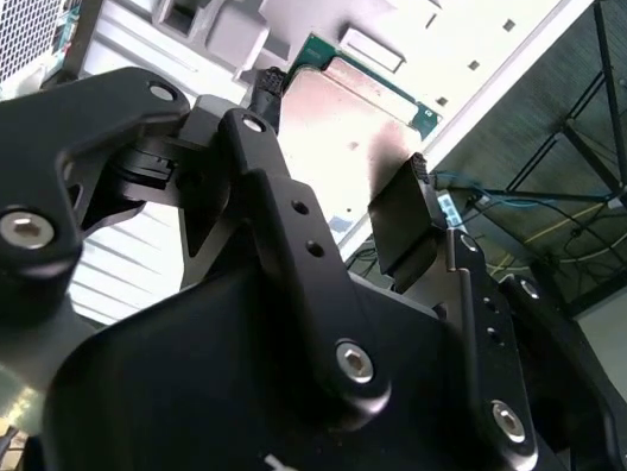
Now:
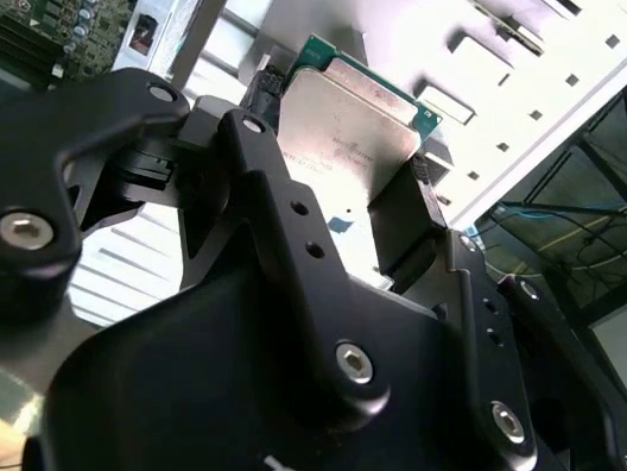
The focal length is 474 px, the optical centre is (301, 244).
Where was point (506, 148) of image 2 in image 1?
[444, 102]
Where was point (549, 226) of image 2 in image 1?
[536, 216]
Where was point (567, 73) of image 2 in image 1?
[501, 16]
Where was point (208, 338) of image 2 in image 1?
on the gripper
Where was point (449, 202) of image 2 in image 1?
hidden
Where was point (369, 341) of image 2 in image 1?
on the gripper
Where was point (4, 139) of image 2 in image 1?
on the gripper
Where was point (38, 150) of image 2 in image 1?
on the gripper
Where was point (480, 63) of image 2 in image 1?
[403, 2]
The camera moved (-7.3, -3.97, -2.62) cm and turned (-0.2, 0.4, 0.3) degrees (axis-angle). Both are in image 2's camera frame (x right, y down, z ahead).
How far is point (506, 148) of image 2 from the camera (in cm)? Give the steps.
In image 1: (444, 102)
Lens distortion: small
Corrected for the turn = (444, 102) rotated by (0.2, -0.4, -0.3) degrees = (440, 100)
Shift in x = 440 − 506 = -66 px
Pixels from centre = 440 − 301 = 139 px
Depth = (focal length × move right − pixels from centre × move ahead) / shift = (474 × (-7.3) − 139 × (-2.62)) / (-66) = (-3460.2 − (-364.18)) / (-66) = -3096.02 / (-66) = 46.9 cm
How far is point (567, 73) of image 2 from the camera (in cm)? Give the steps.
In image 1: (501, 16)
Lens distortion: small
Corrected for the turn = (501, 16) rotated by (0.2, -0.4, -0.3) degrees = (496, 14)
Shift in x = 496 − 567 = -71 px
Pixels from centre = 496 − 301 = 195 px
Depth = (focal length × move right − pixels from centre × move ahead) / shift = (474 × (-7.3) − 195 × (-2.62)) / (-71) = (-3460.2 − (-510.9)) / (-71) = -2949.3 / (-71) = 41.5 cm
